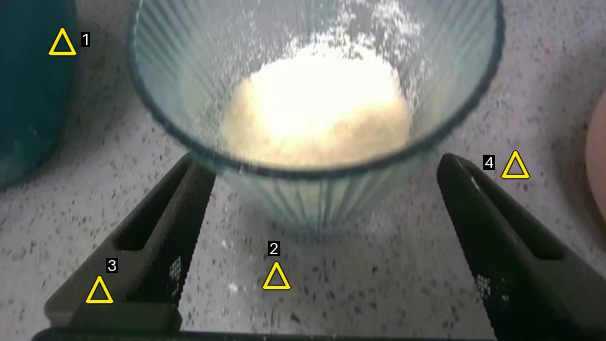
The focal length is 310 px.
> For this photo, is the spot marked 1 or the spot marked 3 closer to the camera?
the spot marked 3
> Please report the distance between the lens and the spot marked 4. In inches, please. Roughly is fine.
7 inches
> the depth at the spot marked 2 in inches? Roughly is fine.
6 inches
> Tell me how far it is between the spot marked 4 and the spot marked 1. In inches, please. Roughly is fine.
10 inches
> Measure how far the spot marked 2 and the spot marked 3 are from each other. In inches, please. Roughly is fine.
4 inches
